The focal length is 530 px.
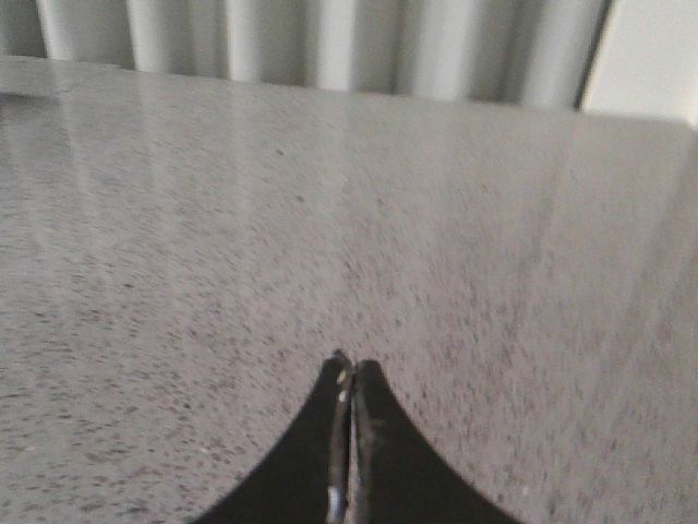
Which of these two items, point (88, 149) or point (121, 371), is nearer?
point (121, 371)

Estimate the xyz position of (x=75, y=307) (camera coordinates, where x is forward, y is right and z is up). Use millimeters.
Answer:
(277, -143, -29)

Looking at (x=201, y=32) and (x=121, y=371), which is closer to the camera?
(x=121, y=371)

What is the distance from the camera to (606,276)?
330 millimetres

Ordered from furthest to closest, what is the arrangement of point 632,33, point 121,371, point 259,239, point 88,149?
point 632,33, point 88,149, point 259,239, point 121,371

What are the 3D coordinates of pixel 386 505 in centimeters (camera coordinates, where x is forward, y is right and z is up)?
(6.4, 0.4, -3.0)

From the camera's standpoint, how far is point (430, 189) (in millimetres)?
423

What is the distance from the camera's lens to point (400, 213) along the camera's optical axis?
38.6 centimetres

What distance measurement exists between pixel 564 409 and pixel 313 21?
0.550 m

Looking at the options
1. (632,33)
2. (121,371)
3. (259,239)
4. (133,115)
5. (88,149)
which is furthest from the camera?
(632,33)

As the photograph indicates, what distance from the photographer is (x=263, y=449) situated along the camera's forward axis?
0.694 ft

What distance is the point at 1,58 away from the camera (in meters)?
0.679

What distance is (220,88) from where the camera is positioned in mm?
622

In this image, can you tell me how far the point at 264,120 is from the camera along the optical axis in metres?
0.538

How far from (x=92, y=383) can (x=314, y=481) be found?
201 mm

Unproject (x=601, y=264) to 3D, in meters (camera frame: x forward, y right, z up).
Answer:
(0.341, 0.157, -0.009)

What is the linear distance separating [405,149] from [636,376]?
0.297 metres

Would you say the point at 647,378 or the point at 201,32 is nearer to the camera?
the point at 647,378

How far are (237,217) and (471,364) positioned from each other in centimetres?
19.2

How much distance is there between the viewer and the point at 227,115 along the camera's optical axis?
1.787 ft

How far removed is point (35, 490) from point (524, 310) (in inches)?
9.41

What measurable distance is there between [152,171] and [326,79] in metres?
0.310

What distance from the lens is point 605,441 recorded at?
8.80 inches
